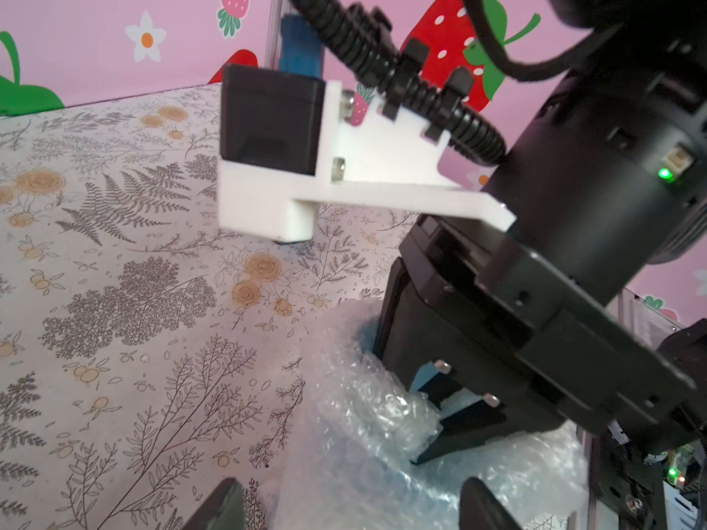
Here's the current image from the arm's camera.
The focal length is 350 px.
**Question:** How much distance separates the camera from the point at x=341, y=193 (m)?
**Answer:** Approx. 0.106 meters

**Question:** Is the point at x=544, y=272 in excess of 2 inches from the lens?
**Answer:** Yes

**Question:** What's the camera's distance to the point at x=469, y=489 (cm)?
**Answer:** Approx. 8.4 centimeters

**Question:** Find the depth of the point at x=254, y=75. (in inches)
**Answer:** Approx. 4.0 inches

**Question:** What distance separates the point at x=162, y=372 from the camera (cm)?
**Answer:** Approx. 27.8 centimeters

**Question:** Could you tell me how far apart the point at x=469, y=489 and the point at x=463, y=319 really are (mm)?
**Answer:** Approx. 44 millimeters

